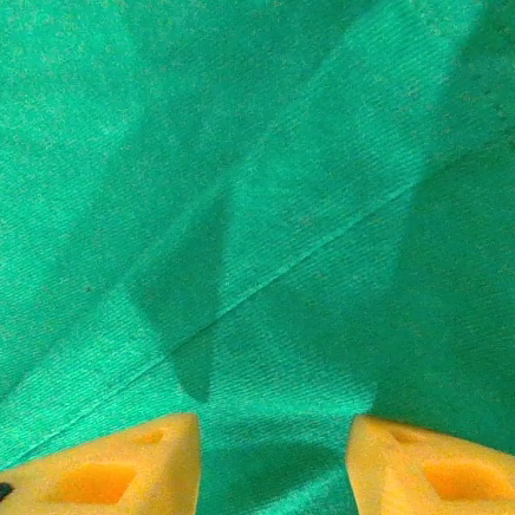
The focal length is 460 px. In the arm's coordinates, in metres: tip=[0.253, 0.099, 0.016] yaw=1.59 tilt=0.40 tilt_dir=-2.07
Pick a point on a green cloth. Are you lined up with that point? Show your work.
Green cloth: at (279, 209)
Where the gripper would land: (287, 419)
Gap right in the image ≈ -0.002 m
Gap up in the image ≈ 0.044 m
Image right, in the arm's axes = (cos(yaw), sin(yaw)) = (cos(1.59), sin(1.59)) = (-0.019, 1.000)
Image up, in the arm's axes = (-sin(yaw), cos(yaw)) = (-1.000, -0.019)
Move = gap right × image right + gap up × image up = -0.002 × (-0.019, 1.000) + 0.044 × (-1.000, -0.019) = (-0.044, -0.003) m
Goal = tip + move = (0.253, 0.099) + (-0.044, -0.003) = (0.209, 0.096) m
Length of the move = √((-0.044)² + (-0.003)²) = 0.044 m
Lined up (within 0.02 m)? 0.044 ≥ 0.02, so no
